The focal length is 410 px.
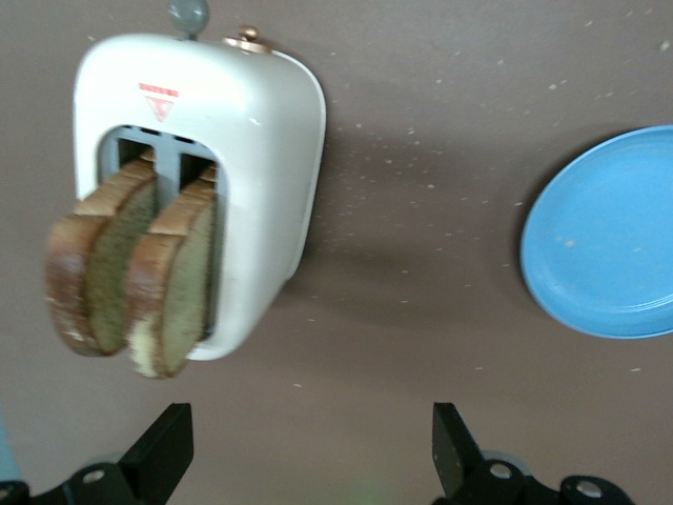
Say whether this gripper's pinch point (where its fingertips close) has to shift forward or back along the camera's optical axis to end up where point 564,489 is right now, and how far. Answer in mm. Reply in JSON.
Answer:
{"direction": "back", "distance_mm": 68}

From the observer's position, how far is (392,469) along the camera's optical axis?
0.55 meters

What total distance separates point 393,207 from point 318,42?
0.536 ft

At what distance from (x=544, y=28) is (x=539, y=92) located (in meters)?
0.05

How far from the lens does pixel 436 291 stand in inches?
17.00

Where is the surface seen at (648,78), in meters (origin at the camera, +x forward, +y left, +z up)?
(0.326, -0.249, 0.144)

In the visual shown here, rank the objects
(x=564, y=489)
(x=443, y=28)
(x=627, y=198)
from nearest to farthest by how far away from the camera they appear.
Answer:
1. (x=564, y=489)
2. (x=443, y=28)
3. (x=627, y=198)

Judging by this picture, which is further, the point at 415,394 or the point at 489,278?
the point at 415,394

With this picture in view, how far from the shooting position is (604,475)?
49.4 centimetres

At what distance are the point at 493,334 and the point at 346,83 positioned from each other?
29.9cm

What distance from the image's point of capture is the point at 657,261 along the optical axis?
37.5cm

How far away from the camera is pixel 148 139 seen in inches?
9.77

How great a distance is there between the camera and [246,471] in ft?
1.97

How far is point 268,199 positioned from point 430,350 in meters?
0.29

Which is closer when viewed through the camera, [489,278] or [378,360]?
[489,278]

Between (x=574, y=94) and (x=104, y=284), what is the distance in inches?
14.91

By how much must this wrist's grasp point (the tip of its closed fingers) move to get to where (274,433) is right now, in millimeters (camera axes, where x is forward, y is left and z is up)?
(394, 79, -181)

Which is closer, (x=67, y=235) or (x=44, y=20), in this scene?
(x=67, y=235)

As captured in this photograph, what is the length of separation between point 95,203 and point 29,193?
334 millimetres

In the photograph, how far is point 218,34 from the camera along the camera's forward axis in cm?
36.3

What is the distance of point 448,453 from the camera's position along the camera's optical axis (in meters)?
0.13

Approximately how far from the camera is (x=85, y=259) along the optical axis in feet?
0.67

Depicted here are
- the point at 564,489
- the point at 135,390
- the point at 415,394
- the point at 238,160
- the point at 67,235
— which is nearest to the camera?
the point at 564,489

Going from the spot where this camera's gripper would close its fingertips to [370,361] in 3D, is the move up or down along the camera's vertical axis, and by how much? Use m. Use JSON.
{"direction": "down", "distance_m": 0.061}

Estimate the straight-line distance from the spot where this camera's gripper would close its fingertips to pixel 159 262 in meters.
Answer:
0.11

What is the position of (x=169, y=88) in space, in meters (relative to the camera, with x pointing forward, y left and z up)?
(0.228, 0.096, 0.095)

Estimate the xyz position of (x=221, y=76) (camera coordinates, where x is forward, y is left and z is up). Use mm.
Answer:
(225, 66, 100)
